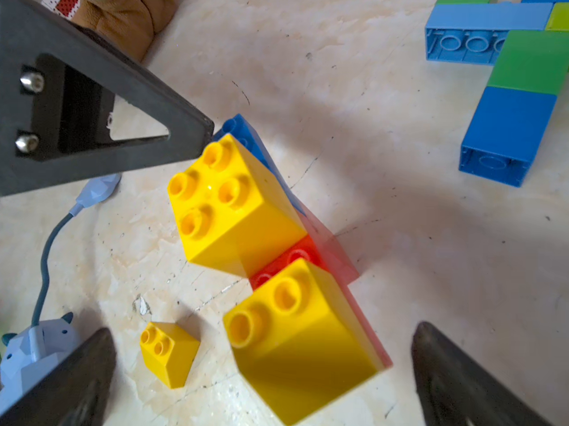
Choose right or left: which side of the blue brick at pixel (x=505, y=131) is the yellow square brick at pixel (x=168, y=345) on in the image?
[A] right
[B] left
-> B
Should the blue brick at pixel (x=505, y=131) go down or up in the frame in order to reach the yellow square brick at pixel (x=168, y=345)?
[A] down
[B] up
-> A
